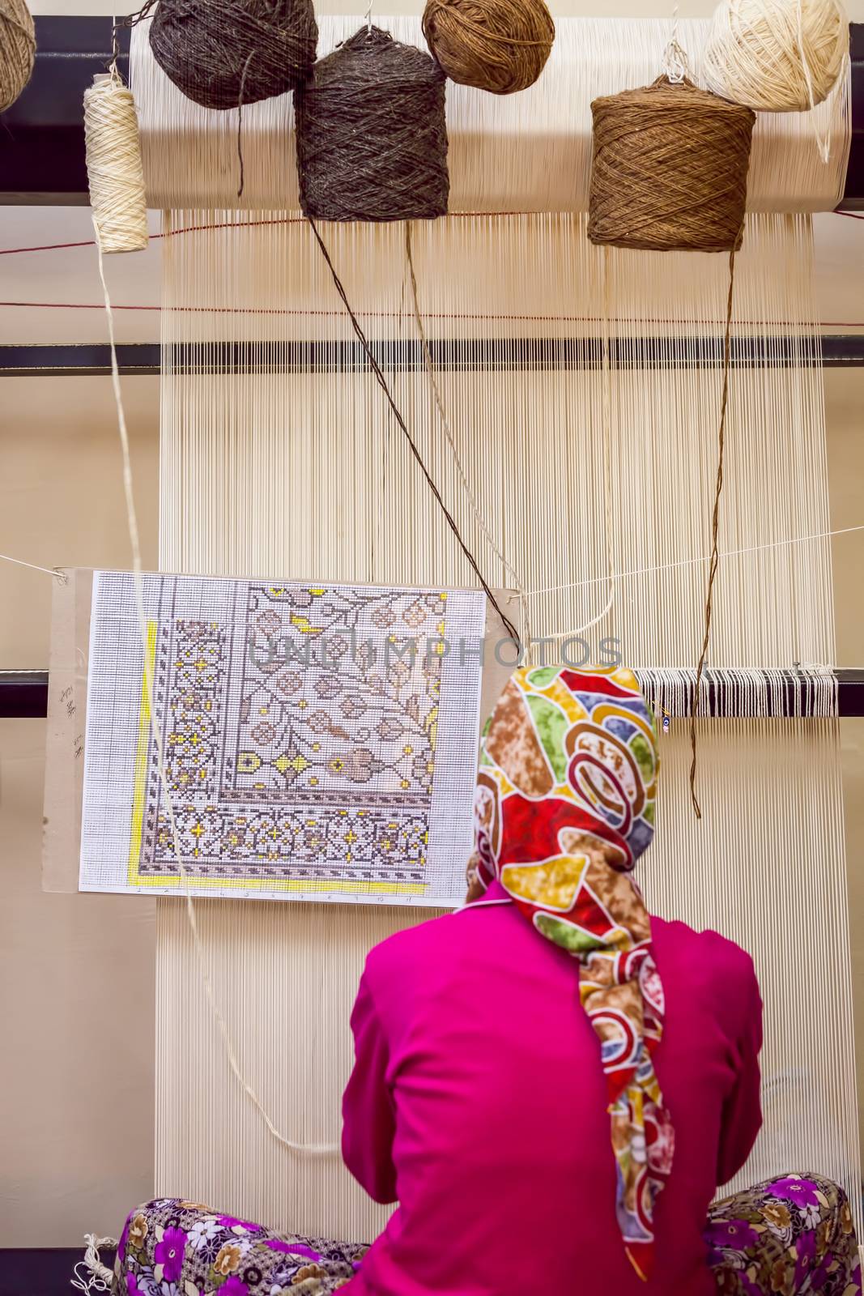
What's the depth to the spool of white thread at (114,165) in cm?
143 centimeters
Compute the depth of the ball of dark brown yarn at (373,133) in camera coordinates. I need it in cm.
141 centimeters
Which sits closer to the camera, pixel (619,961) or pixel (298,1005), in this frame?
pixel (619,961)
67 centimeters: is the ball of light brown yarn at (669,168) farther than that from the camera? Return a boolean.
true
Camera-to-pixel (740,436) range in cm?
159 centimeters
Guess how far pixel (736,353) is from the lens. I need it in cm.
158 centimeters
